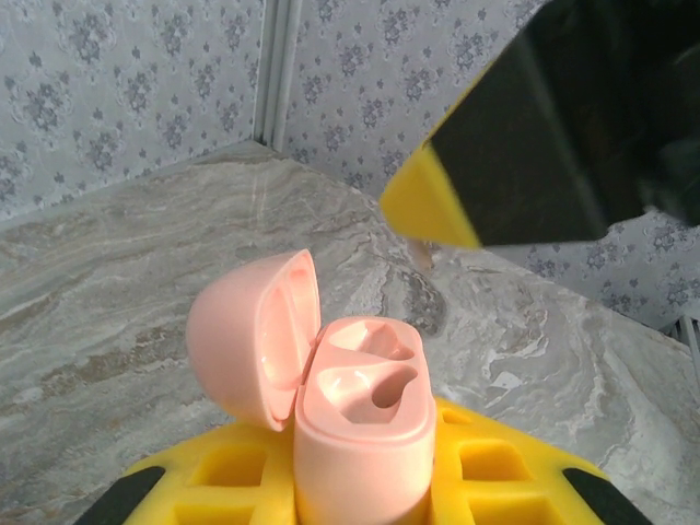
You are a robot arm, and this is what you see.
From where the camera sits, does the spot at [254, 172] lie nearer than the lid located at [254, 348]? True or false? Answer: False
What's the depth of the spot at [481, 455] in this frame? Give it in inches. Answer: 2.8
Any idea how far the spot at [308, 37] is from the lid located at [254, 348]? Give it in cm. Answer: 73.5
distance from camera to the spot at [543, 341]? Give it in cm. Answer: 48.6
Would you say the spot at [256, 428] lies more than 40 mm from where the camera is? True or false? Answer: True
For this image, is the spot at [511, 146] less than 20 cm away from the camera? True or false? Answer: True
